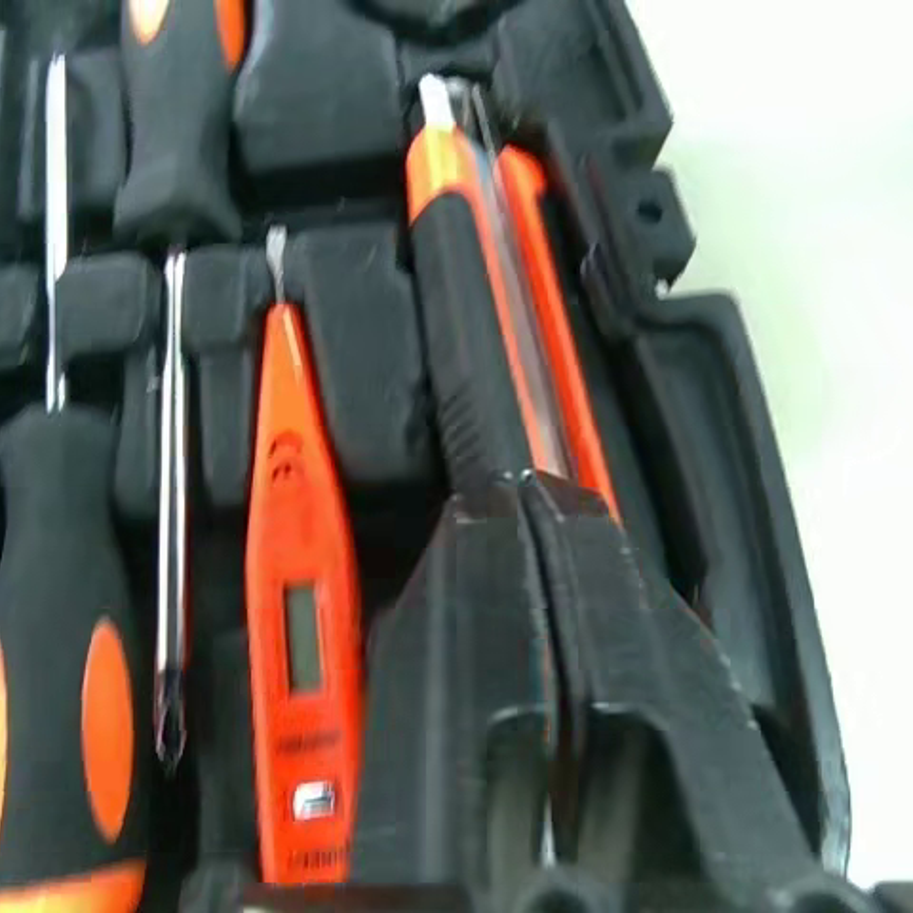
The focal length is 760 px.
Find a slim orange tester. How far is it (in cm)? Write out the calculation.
Pixel: (301, 630)
Edge pixels: (248, 558), (353, 553)
Apparent span = √((353 − 248)² + (558 − 553)²) = 105 px
True span ≈ 1.7 cm
Depth = focal length × true span ÷ apparent span = 760 × 1.7 ÷ 105 = 12.3 cm
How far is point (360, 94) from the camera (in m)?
0.157
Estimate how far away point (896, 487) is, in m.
0.152
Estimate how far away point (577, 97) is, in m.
0.152
